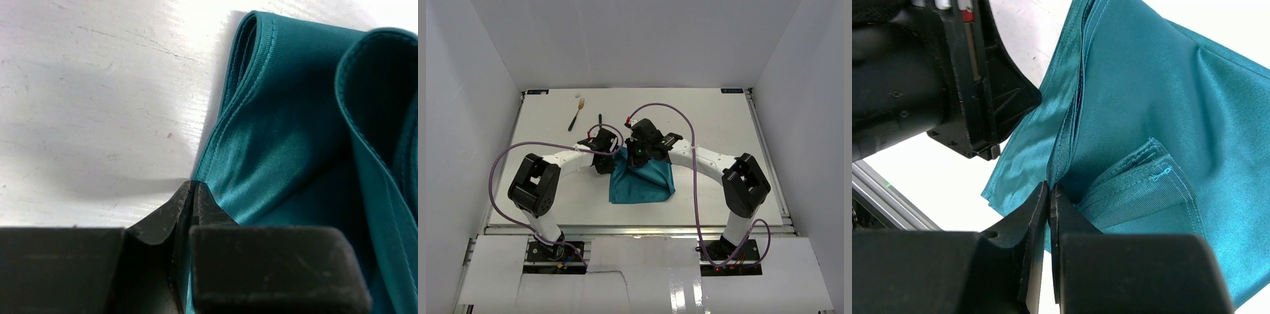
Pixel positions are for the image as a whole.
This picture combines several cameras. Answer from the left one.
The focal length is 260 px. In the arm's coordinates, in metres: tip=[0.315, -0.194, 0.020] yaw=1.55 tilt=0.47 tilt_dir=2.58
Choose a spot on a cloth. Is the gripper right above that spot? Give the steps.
Cloth: pixel (295, 144)
Where the gripper would land: (193, 183)
Error right in the picture ≈ 0.054 m
Error up in the picture ≈ 0.026 m
Picture right, in the arm's axes = (cos(yaw), sin(yaw)) = (cos(1.55), sin(1.55)) = (0.021, 1.000)
Picture up, in the arm's axes = (-sin(yaw), cos(yaw)) = (-1.000, 0.021)
Move = error right × picture right + error up × picture up = 0.054 × (0.021, 1.000) + 0.026 × (-1.000, 0.021) = (-0.025, 0.055) m
Goal = tip + move = (0.315, -0.194) + (-0.025, 0.055) = (0.290, -0.139) m
Distance to move = √((-0.025)² + 0.055²) = 0.060 m
Lined up (within 0.02 m)? 0.060 ≥ 0.02, so no
